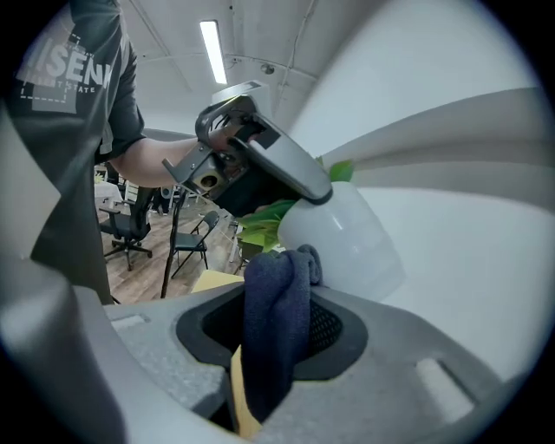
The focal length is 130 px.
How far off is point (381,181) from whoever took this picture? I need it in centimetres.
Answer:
Looks like 45.2 centimetres.
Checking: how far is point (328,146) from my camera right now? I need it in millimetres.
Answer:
It's 663 millimetres away.
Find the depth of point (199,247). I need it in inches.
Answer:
53.0 inches or so.
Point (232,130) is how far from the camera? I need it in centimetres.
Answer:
About 11.1 centimetres from the camera.
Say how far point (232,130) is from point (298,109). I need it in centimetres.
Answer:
I'd say 289.4 centimetres.
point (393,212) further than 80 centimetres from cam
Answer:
No.
